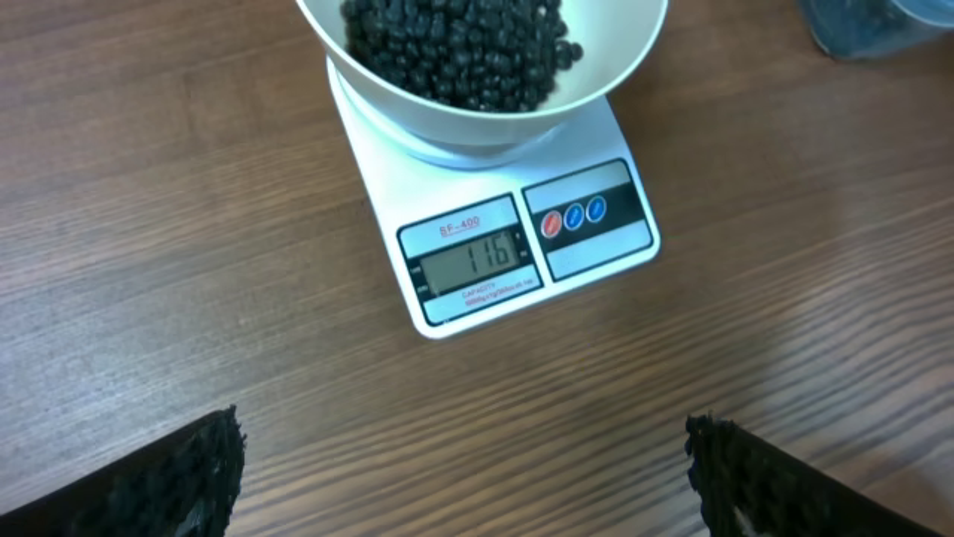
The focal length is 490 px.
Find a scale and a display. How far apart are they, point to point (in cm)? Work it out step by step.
Scale: at (512, 224), depth ≈ 26.7 cm
Display: at (482, 258), depth ≈ 26.2 cm
Gap in the image plane ≈ 2.5 cm
Depth gap = 26.7 − 26.2 = 0.5 cm
Total distance = √(gap in the image plane² + depth gap²) = √(2.5² + 0.5²) = 2.5 cm
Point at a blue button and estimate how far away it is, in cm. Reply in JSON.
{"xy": [598, 203], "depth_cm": 27.8}
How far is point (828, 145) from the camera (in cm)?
33.8
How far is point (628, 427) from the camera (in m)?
0.277
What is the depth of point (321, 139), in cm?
28.0
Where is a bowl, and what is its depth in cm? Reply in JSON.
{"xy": [614, 24], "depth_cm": 24.4}
